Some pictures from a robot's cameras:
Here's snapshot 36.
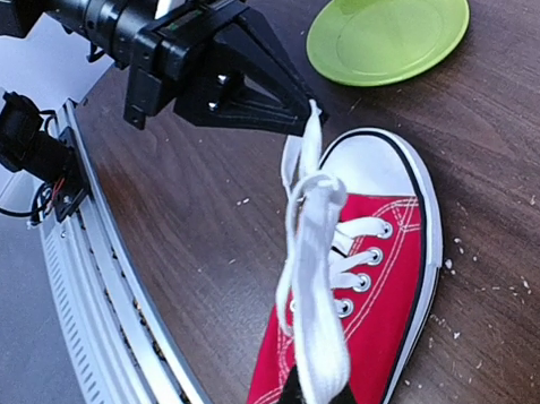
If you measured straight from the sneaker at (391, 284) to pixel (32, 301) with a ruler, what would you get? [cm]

46.7

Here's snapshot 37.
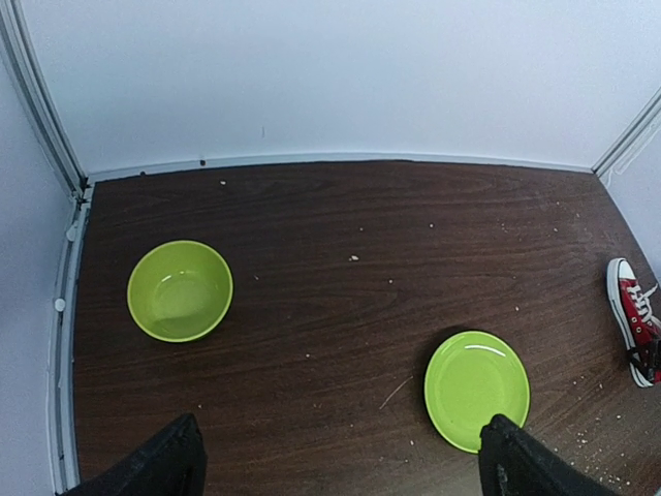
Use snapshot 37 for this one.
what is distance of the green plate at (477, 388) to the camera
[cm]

38.2

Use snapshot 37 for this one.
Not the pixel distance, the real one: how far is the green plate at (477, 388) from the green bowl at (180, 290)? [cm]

36.9

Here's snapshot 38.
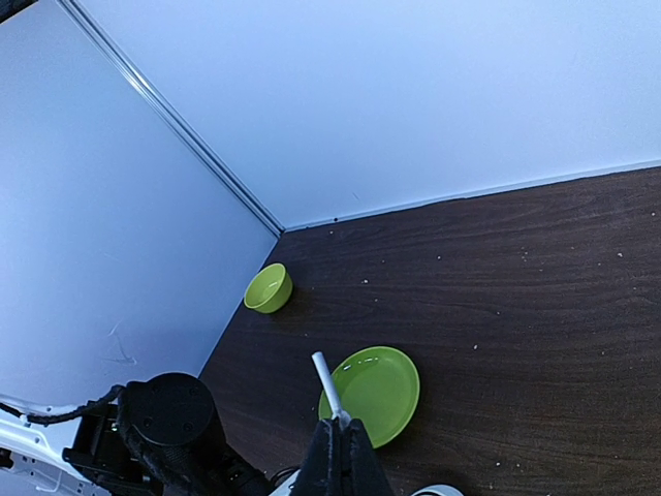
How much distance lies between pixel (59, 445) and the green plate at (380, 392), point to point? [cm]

37.5

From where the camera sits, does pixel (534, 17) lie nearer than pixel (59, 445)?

no

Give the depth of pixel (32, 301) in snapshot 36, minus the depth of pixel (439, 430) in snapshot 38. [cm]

8.5

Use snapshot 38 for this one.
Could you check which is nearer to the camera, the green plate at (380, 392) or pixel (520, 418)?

pixel (520, 418)

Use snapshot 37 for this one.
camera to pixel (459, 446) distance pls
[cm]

33.0

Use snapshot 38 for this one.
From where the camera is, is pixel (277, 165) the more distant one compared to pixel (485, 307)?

yes

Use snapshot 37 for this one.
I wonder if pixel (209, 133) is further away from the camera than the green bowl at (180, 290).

yes

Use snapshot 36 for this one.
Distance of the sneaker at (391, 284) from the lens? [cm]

18.7

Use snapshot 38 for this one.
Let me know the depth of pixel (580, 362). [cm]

30.1

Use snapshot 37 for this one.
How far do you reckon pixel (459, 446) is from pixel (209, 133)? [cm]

52.1

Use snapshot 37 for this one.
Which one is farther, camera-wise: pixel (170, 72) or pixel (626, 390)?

pixel (626, 390)

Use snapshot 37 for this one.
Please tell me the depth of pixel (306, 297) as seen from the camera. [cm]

40.9

